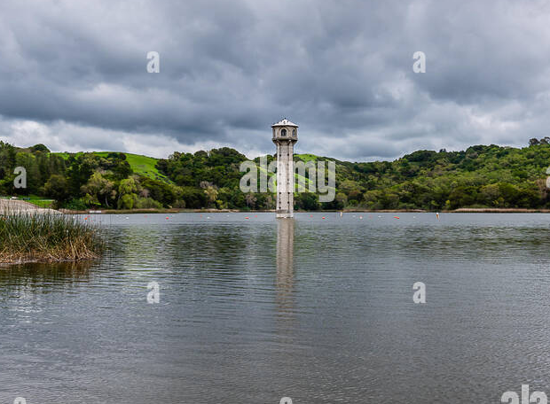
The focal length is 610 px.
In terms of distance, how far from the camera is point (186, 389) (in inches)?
414

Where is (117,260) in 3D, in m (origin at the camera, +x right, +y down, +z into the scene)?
(-9.49, 3.54, 37.21)

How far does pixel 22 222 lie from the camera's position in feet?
119

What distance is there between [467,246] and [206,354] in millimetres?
38797

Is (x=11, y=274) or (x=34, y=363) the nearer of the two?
(x=34, y=363)

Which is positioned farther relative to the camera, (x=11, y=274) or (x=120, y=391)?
(x=11, y=274)

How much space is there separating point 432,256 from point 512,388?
29.0 metres

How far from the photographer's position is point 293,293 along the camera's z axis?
2282 cm

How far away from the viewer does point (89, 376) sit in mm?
11522

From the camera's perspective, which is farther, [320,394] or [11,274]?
[11,274]

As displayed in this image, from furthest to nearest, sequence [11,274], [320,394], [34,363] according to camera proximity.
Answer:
[11,274], [34,363], [320,394]

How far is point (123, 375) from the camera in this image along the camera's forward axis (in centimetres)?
1160

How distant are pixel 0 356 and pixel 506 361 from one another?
10663 millimetres

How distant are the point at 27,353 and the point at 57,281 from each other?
1361 centimetres

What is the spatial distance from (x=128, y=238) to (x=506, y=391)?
52.0 m

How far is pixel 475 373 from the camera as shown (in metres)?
11.5

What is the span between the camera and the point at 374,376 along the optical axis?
1132 cm

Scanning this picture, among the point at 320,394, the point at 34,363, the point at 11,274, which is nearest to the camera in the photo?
the point at 320,394

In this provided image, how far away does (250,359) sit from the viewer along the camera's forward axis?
41.9 feet

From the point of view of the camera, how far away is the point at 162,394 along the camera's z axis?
33.5 ft

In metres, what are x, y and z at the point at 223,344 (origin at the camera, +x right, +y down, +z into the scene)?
(-1.21, 3.34, 14.32)

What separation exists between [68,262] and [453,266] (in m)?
21.5

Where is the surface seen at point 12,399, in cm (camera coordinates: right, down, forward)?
(-430, 325, 1008)
